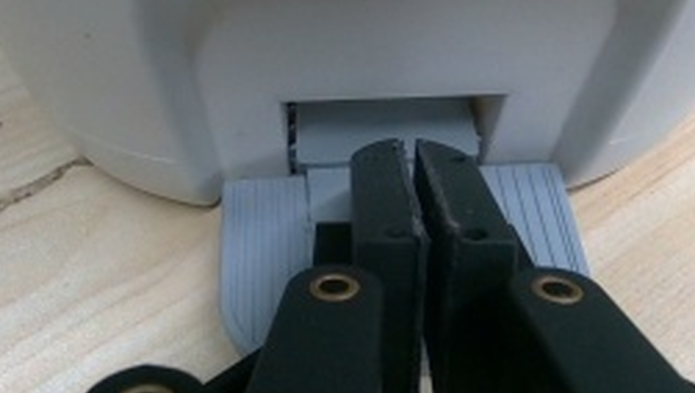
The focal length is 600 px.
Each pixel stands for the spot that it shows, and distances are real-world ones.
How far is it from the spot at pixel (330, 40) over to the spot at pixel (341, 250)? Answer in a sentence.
Between the spot at pixel (330, 40) and the spot at pixel (341, 250), the distance is 1.3 inches.
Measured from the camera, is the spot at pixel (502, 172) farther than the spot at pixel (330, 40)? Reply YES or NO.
YES
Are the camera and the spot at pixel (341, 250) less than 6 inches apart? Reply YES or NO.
YES
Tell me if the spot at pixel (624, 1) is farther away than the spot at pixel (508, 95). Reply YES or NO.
NO
